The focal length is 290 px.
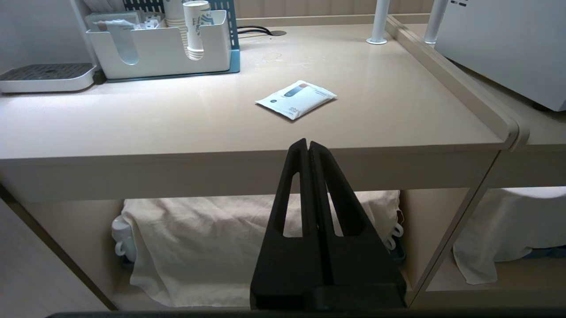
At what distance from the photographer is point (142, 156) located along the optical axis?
0.432 m

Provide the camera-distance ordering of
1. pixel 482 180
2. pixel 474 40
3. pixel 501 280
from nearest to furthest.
1. pixel 482 180
2. pixel 474 40
3. pixel 501 280

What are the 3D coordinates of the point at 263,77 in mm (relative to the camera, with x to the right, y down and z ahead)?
(-41, -188, 635)

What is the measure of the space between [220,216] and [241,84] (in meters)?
0.342

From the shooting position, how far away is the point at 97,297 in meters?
0.716

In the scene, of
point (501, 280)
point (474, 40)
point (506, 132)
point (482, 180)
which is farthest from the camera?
point (501, 280)

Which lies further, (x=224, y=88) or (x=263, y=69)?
(x=263, y=69)

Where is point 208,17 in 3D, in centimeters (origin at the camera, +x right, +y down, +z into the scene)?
(-15.6, -30.7, 60.3)

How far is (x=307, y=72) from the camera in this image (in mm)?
655

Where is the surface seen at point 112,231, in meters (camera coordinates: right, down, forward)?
(-0.432, 0.173, 0.734)

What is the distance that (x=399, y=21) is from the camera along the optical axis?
3.072ft

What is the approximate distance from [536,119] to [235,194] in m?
0.521

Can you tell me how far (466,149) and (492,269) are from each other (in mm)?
539

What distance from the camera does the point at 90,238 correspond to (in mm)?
689

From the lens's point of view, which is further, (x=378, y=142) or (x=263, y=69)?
(x=263, y=69)

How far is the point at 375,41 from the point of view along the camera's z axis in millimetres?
797

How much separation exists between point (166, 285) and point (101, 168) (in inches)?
17.87

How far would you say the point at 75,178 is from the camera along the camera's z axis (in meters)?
0.460

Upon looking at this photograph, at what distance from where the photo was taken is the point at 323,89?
559 mm

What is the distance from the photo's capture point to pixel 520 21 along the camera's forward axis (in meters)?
0.499

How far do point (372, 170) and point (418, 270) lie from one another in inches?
16.68

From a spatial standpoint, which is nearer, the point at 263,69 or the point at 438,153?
the point at 438,153

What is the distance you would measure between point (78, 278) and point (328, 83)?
2.303 feet
